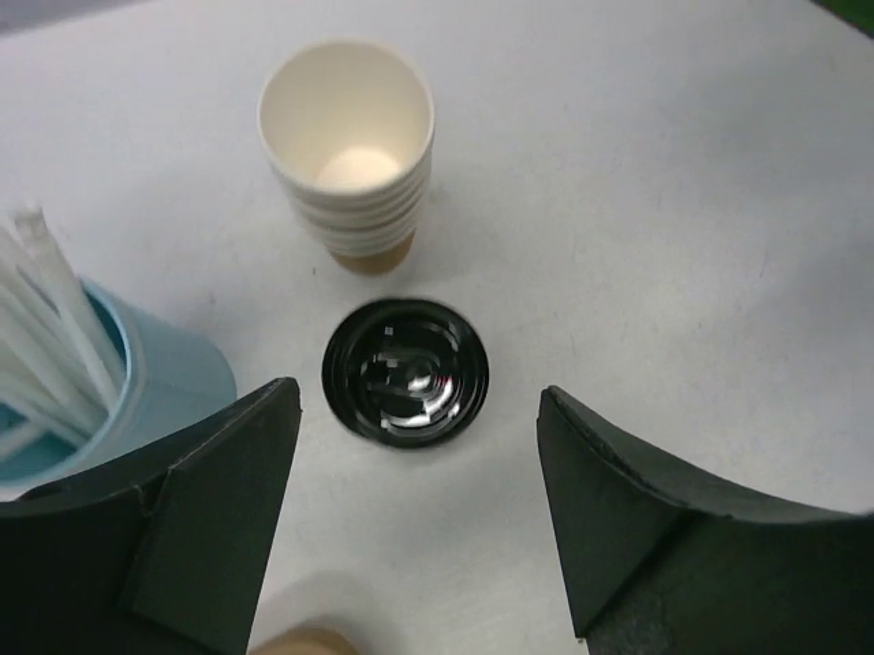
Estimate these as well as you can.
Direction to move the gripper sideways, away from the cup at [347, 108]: right.
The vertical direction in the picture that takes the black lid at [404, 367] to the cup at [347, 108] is up.
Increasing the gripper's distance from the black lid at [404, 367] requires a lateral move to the right.
